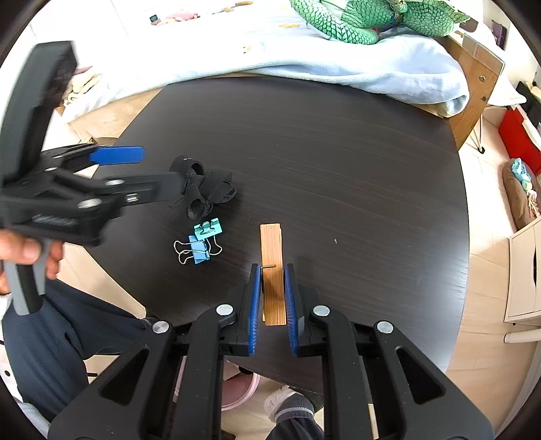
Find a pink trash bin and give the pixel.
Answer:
[240,389]

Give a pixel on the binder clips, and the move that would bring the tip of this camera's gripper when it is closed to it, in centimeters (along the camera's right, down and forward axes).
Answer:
(200,240), offset (-6.7, -1.7, 5.8)

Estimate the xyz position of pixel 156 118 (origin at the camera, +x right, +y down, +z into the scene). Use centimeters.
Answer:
(-21.4, -19.0, 31.6)

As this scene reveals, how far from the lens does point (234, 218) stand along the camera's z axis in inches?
7.93

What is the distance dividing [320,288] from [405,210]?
0.12 metres

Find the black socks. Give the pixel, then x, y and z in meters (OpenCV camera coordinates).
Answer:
[206,193], at (-0.058, -0.024, 0.184)

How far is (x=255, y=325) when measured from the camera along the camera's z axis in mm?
79

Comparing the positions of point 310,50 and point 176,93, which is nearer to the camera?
point 310,50

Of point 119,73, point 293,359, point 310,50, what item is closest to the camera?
point 293,359

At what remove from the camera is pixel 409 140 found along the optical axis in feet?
0.69

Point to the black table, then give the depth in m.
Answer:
(338, 162), 0.211 m

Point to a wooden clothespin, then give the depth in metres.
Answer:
(271, 267), 0.119 metres

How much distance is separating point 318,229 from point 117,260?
9.26 inches

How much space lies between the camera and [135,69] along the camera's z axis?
0.41m

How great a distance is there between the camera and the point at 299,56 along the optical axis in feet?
0.87

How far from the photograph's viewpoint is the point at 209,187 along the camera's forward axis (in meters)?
0.19

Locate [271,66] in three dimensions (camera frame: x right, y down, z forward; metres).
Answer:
(0.002, -0.271, 0.297)

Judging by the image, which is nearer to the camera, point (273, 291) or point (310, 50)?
point (273, 291)

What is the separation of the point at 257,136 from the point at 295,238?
13.9 cm

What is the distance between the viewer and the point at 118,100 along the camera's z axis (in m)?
0.48

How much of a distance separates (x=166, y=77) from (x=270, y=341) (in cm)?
56.0

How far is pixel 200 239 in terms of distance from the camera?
0.614 ft
